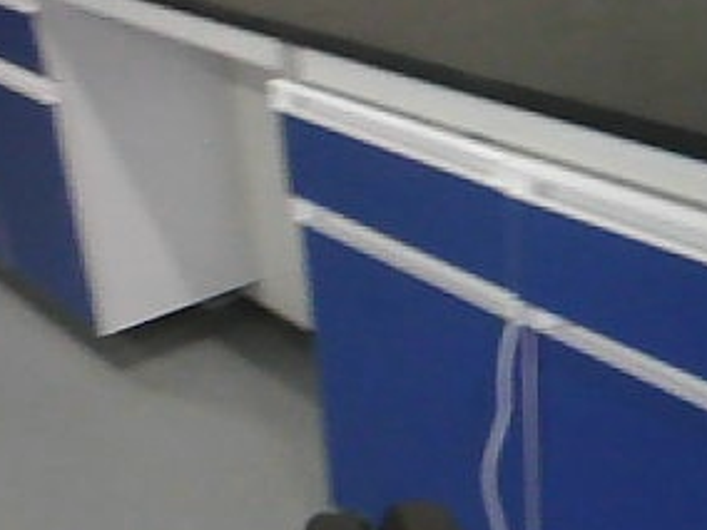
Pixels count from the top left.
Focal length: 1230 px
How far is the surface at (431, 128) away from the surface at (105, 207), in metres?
1.03

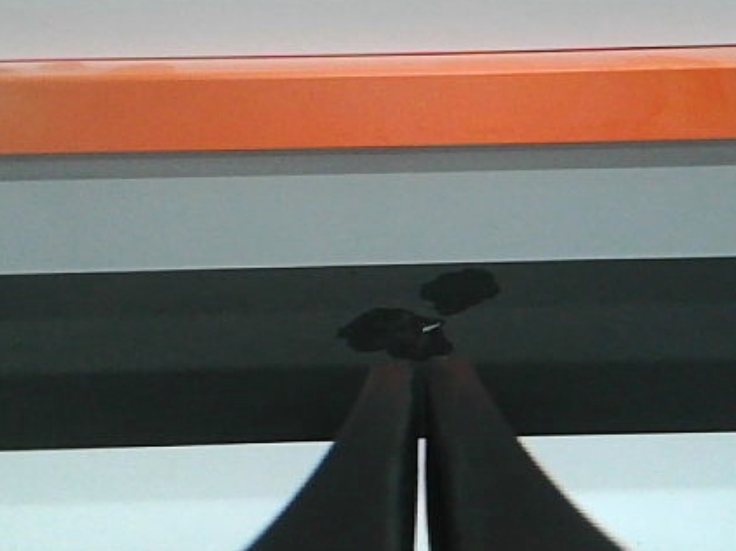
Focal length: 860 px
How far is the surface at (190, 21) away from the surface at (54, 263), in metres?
0.08

